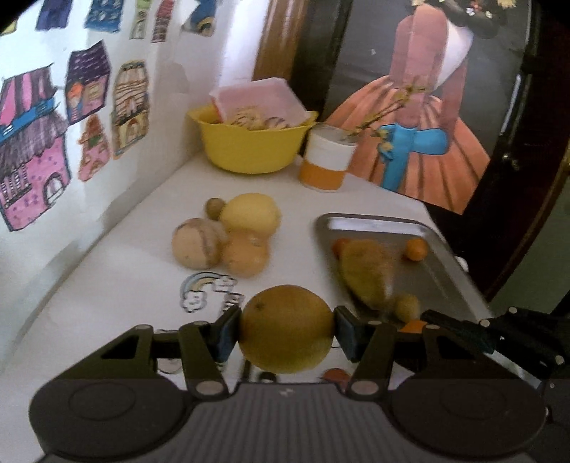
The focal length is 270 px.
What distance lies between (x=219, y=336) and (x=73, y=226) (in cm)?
18.6

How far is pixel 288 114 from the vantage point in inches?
16.28

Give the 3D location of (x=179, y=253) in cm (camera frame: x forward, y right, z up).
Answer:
(22.9, -9.9, -0.5)

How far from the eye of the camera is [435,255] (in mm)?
348

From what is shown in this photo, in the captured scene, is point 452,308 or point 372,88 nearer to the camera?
point 452,308

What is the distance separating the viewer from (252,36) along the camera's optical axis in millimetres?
406

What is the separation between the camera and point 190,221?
0.235 m

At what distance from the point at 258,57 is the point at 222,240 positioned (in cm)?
42.0

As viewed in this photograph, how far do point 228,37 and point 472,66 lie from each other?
69.7 centimetres

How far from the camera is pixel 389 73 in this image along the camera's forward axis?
0.582m

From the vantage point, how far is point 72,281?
0.186 meters

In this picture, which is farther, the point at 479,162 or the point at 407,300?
the point at 479,162

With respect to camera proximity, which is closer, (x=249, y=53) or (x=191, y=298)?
(x=191, y=298)

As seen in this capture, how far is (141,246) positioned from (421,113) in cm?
78.0

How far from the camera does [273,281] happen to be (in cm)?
25.5

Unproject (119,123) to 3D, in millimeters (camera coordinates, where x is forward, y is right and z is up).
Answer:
(206, -168, 126)

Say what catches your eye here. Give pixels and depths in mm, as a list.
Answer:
- orange-and-white cup (326,160): 407 mm
- large yellow-green citrus fruit (286,327): 110 mm
- white table (124,270): 217 mm
- yellow bowl (249,149): 369 mm

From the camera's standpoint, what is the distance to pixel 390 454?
0.036 meters
